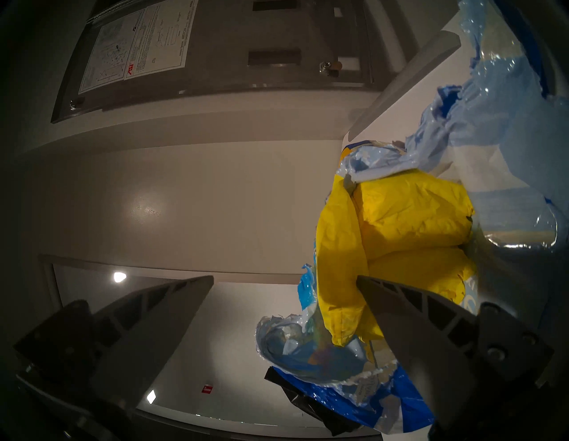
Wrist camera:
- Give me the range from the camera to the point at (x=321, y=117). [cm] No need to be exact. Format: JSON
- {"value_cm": 46}
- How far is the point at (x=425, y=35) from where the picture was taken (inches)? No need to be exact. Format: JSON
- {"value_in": 14}
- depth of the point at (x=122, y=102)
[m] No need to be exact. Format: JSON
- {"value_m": 0.35}
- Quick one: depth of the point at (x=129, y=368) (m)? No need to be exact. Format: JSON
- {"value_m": 0.06}
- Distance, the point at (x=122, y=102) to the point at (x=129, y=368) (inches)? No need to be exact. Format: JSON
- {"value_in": 19}
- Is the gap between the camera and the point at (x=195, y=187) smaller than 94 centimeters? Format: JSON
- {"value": true}
